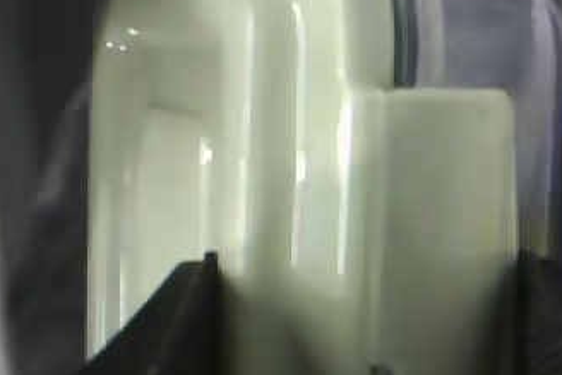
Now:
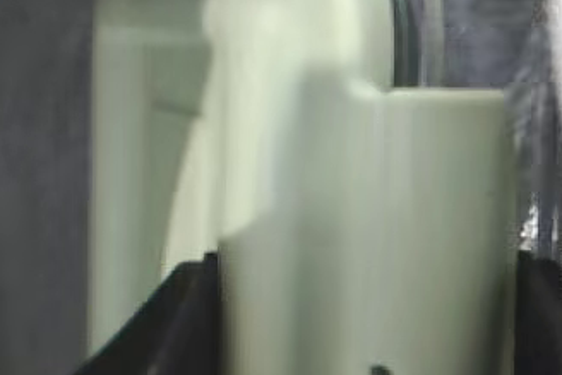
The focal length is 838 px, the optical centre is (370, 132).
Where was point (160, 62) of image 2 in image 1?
moved
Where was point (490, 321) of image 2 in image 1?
on the gripper
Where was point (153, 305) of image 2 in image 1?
on the gripper
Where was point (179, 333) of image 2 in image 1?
on the gripper
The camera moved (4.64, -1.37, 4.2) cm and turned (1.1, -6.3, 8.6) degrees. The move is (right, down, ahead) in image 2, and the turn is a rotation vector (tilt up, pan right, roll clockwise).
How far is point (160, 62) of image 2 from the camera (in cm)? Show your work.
In image 1: it moved, so can't triangulate
Estimated depth ≈ 12.4 cm
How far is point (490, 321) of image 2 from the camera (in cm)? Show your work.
In image 1: it moves with the camera, so can't triangulate
Estimated depth ≈ 9.8 cm
